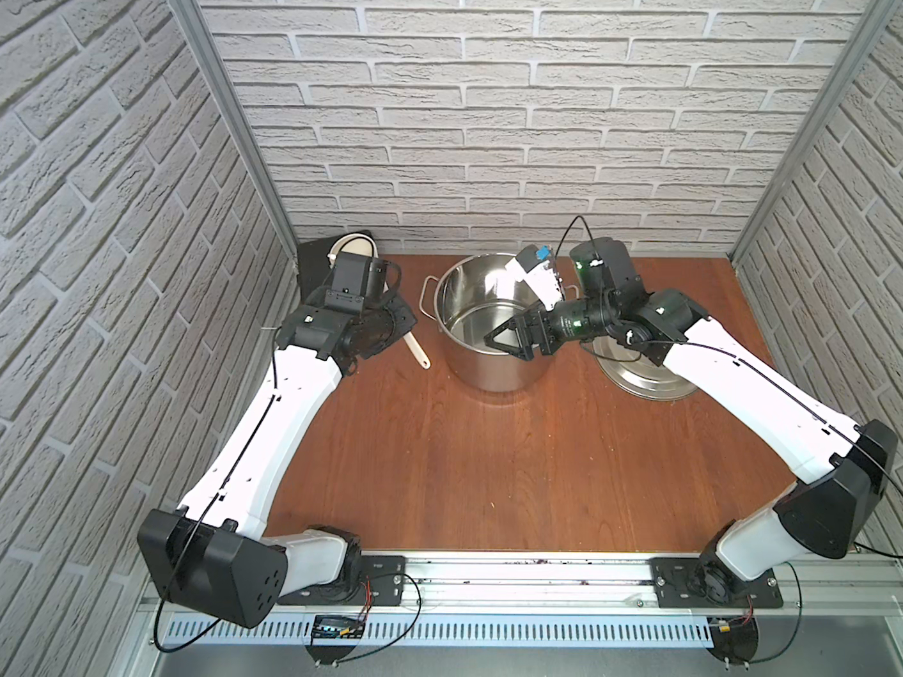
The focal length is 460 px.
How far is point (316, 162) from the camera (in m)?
1.063
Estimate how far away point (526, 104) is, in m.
0.956
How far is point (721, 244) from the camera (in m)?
1.246
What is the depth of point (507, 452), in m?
0.898
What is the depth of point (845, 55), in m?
0.858
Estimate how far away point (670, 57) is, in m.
0.881
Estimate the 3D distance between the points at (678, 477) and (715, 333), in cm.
48.0
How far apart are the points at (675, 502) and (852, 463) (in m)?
0.476
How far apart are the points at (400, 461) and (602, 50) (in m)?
0.867
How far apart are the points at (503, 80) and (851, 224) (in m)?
0.719
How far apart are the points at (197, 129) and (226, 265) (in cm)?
26.2
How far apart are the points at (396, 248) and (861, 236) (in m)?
1.024
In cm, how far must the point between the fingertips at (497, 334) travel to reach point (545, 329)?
10.6
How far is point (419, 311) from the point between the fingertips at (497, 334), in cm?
24.7
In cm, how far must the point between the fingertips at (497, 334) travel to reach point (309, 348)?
29.0
